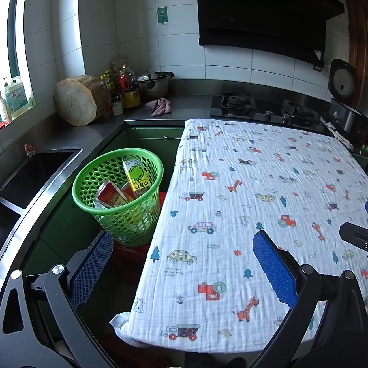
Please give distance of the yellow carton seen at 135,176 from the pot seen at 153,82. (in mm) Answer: 764
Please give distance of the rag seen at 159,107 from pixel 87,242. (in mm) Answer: 750
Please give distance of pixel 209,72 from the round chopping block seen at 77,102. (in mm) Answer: 888
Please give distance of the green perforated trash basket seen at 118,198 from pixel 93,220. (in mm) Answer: 332
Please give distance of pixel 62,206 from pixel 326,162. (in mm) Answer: 944
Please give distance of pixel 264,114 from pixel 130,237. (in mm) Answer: 876
